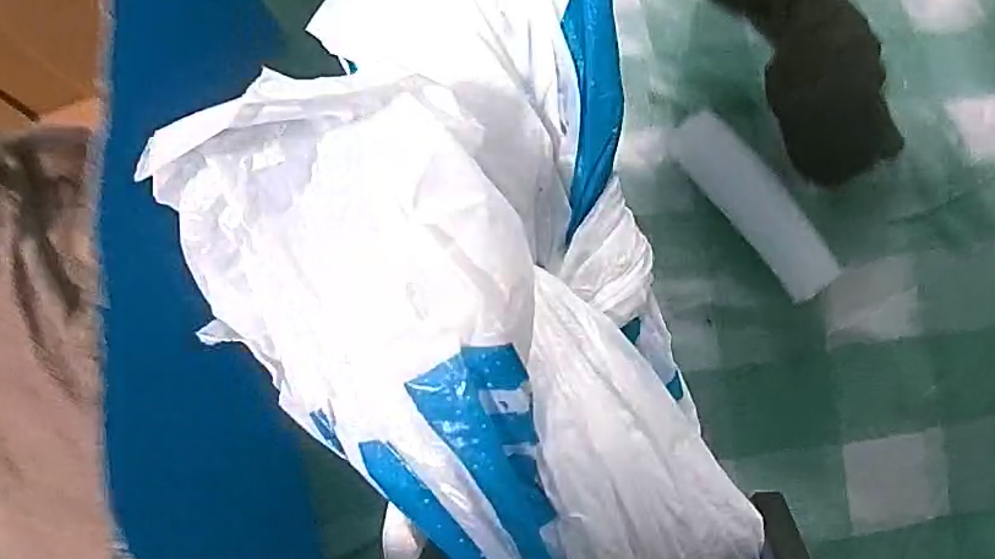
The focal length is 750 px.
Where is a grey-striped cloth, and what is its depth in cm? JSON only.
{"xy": [0, 274], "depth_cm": 17.7}
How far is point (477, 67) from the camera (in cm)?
9.4
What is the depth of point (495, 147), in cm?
9.0
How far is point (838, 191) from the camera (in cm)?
24.2
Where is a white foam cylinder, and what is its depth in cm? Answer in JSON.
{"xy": [755, 219], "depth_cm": 23.0}
